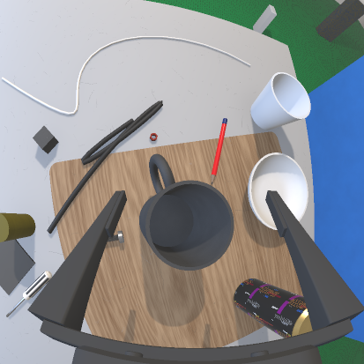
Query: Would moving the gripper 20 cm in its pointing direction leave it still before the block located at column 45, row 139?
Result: No
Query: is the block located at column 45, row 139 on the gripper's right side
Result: No
